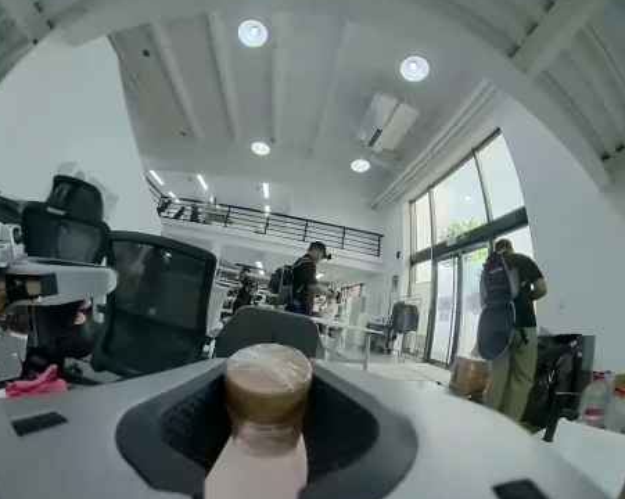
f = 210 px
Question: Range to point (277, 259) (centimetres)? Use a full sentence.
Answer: From the lens, point (277, 259) is about 627.8 cm away.

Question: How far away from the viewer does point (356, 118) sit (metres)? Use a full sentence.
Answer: Along the camera's viewing axis, point (356, 118) is 4.800 m out.

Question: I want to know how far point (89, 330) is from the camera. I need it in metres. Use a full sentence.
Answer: In camera coordinates, point (89, 330) has a depth of 0.576 m.

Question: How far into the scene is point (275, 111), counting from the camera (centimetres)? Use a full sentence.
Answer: Point (275, 111) has a depth from the camera of 470.3 cm.

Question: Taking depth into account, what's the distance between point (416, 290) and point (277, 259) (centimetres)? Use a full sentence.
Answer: As the crow flies, point (416, 290) to point (277, 259) is 396.4 cm.

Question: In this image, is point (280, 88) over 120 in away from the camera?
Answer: yes

